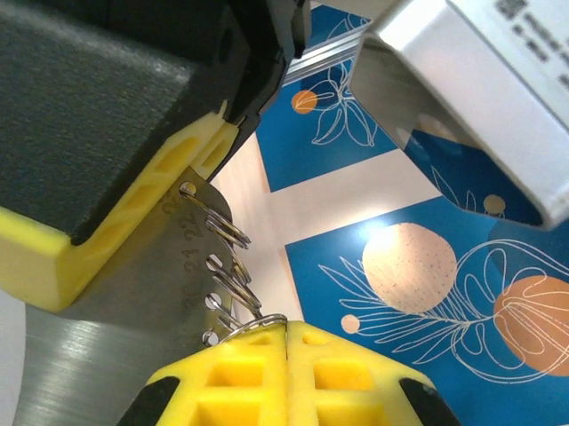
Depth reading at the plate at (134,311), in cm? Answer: 8.5 centimeters
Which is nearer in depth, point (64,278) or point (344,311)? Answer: point (64,278)
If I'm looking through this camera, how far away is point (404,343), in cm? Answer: 64.9 centimeters
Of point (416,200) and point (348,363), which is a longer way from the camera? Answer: point (416,200)
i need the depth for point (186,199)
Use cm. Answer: 9.9 centimeters
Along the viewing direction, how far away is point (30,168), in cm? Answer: 5.6 centimeters
